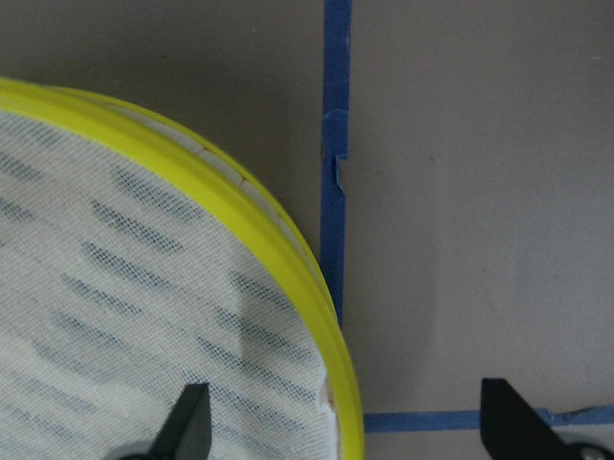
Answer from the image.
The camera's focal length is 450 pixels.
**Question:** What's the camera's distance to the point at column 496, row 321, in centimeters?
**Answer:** 19.4 cm

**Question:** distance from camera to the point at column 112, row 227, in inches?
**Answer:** 5.8 in

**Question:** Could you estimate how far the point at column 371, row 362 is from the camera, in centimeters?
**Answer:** 19.4 cm

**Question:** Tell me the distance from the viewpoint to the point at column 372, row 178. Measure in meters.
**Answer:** 0.175 m

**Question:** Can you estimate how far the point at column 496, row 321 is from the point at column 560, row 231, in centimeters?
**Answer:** 4.6 cm

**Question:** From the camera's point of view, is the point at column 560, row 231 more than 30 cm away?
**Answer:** nope

